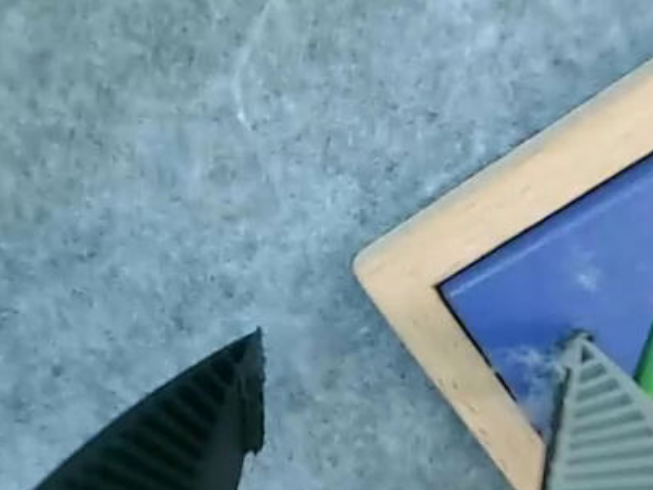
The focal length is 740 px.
Estimate the distance between the camera and point (485, 219). Answer in inches. Round it. Tell me briefly. Roughly 4 inches from the viewpoint.
Not the pixel distance, the real one: how far is point (100, 138) from point (103, 476)? Answer in inches. Round it. Tell me briefly. 2 inches or so.
Would point (100, 138) be more than 11 inches from the camera in this shot? No.
need distance point (555, 136) to point (23, 265)
Answer in inches. Round it. Tell me briefly. Looks like 4 inches.
Is point (310, 293) nearer than 3 inches to the camera or not? No.
Is the distance from the camera to point (103, 476) smaller than the distance from the camera to point (23, 265)? Yes.
Distance of point (555, 136) from the lens? Answer in inches. Round it. Answer in a sentence. It's about 4 inches away.
Depth of point (173, 22) from the viewer? Answer in inches. Round it. Answer in a sentence. It's roughly 4 inches from the lens.
